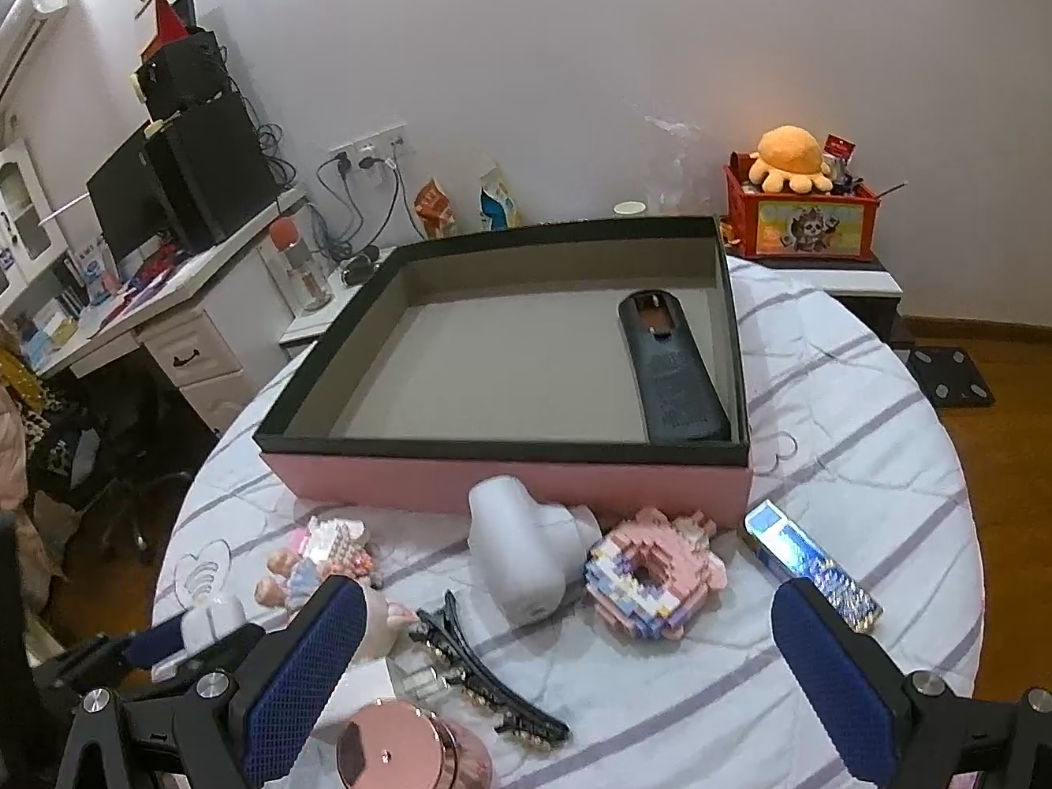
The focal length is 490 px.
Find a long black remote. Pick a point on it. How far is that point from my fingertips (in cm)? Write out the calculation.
Where the fingertips would meet: pixel (570, 577), depth: about 12.9 cm
Long black remote: pixel (682, 407), depth: about 26.6 cm
Ahead = object depth - fingertip depth = 26.6 - 12.9 = 13.7 cm
Right of the fingertips: about 6.4 cm
Down from the fingertips: about -5.7 cm
Total distance = sqrt(ahead^2 + right^2 + down^2) = sqrt(13.7^2 + 6.4^2 + (-5.7)^2) = 16.2 cm
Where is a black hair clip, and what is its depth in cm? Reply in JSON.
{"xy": [441, 634], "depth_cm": 20.9}
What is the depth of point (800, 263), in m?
0.93
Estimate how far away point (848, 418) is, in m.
0.25
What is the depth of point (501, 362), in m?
0.34
